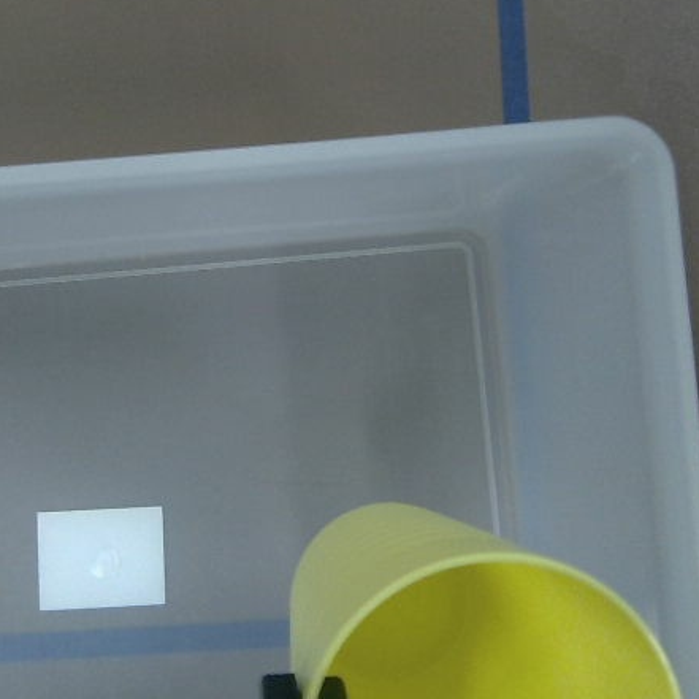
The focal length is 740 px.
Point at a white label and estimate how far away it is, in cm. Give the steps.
Position in the image: (102, 555)
Edge pixels: (39, 561), (162, 555)
Span in the image = √((162 − 39)² + (561 − 555)²) = 123 px
Real span ≈ 4.4 cm
Distance = focal length × real span ÷ span in the image = 740 × 4.4 ÷ 123 = 26.5 cm
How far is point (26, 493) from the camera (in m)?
0.264
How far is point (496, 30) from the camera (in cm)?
27.8
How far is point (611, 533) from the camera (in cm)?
20.9
